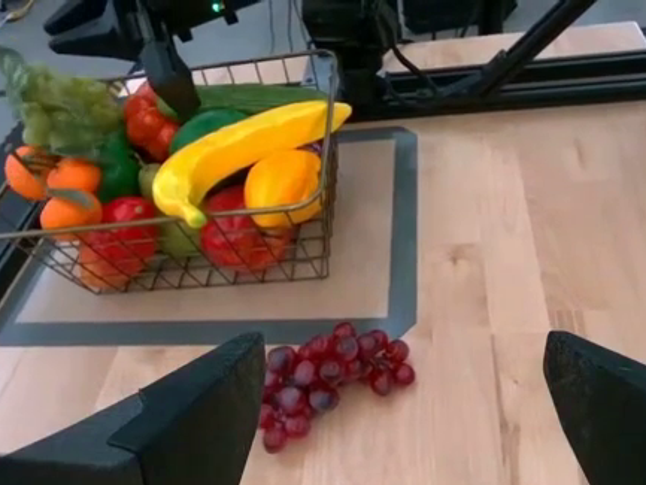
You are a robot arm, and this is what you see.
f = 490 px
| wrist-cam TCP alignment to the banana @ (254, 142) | 3.8 inches left; 0.9 inches up |
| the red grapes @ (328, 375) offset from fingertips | 1.3 inches left; 5.1 inches down; 7.9 inches forward |
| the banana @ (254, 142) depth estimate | 15.2 inches |
